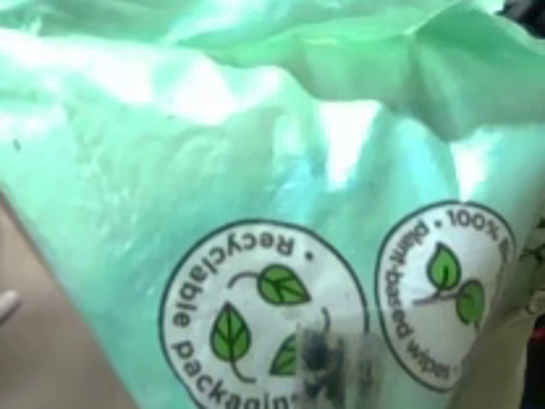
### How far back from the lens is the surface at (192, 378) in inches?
2.8

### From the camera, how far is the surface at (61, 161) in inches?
3.2

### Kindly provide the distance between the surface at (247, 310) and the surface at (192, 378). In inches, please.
0.3

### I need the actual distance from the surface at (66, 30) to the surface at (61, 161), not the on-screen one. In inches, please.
0.7

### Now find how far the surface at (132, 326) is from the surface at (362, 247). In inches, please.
0.8

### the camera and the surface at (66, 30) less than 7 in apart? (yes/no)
yes

